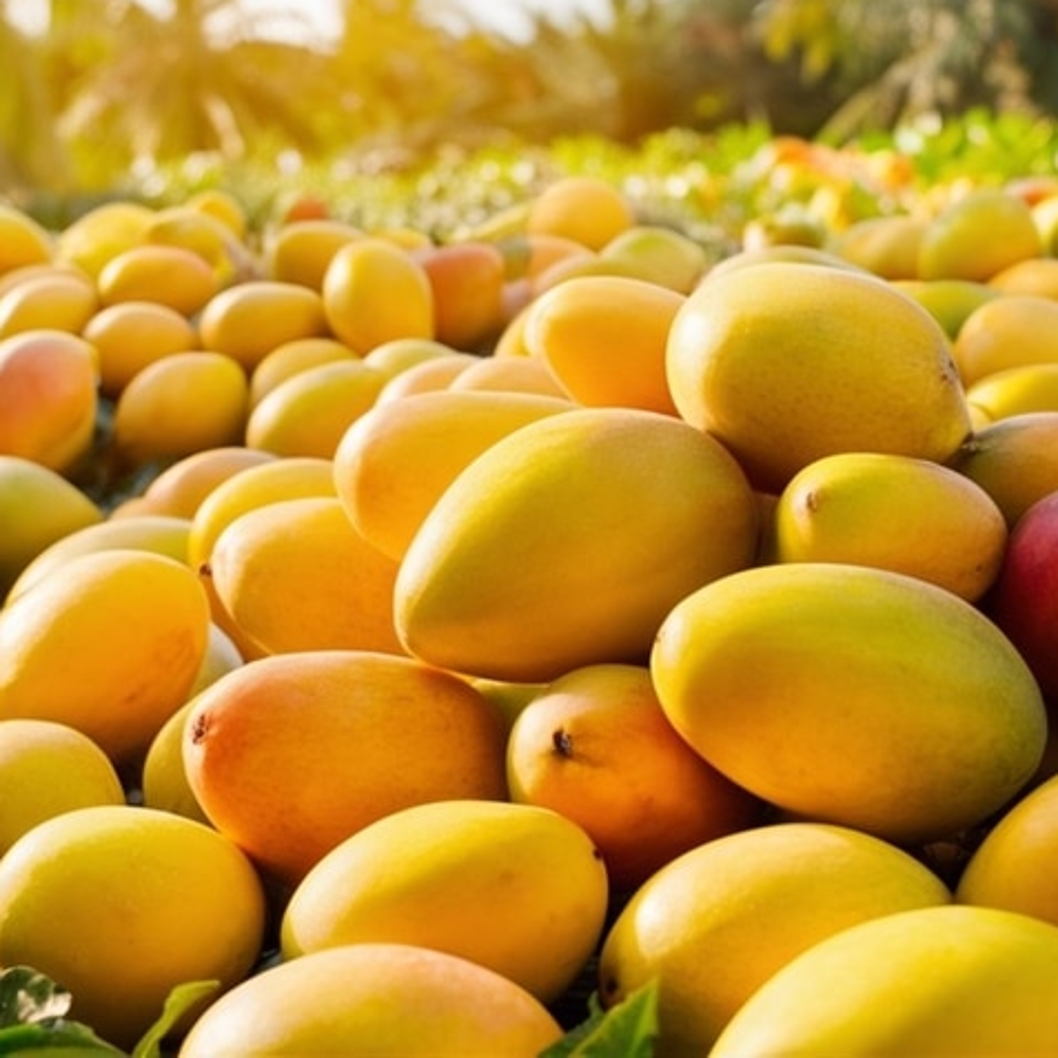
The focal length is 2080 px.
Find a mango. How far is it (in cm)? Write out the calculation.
Pixel: (850, 697)
Opposite edges: (659, 639), (1041, 755)
Span in pixels = sqrt((1041 - 659)^2 + (755 - 639)^2) = 399 px
Physical span: about 11.3 cm
Distance = focal length * physical span / span in pixels = 2080 * 11.3 / 399 = 58.9 cm
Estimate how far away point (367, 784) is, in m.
0.63
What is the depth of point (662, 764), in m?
0.61
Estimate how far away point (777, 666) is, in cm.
57.9
